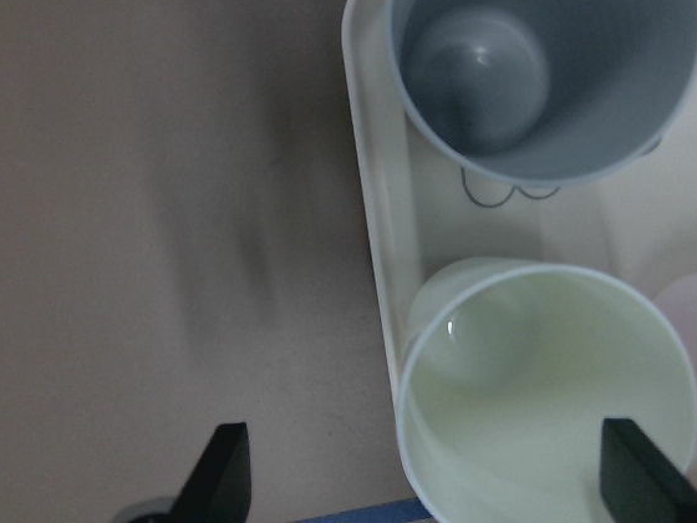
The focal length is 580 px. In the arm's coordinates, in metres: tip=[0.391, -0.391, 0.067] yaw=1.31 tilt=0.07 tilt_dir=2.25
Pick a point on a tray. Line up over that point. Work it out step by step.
Tray: at (687, 211)
Where the gripper would land: (421, 433)
Error right in the image ~ 0.111 m
Error up in the image ~ 0.058 m
Image right, in the arm's axes = (cos(yaw), sin(yaw)) = (cos(1.31), sin(1.31)) = (0.258, 0.966)
Image up, in the arm's axes = (-sin(yaw), cos(yaw)) = (-0.966, 0.258)
Move = error right * image right + error up * image up = 0.111 * (0.258, 0.966) + 0.058 * (-0.966, 0.258) = (-0.027, 0.122) m
Goal = tip + move = (0.391, -0.391) + (-0.027, 0.122) = (0.364, -0.269) m
Length of the move = sqrt((-0.027)**2 + 0.122**2) = 0.125 m
Already lined up (within 0.02 m)? 0.125 >= 0.02, so no
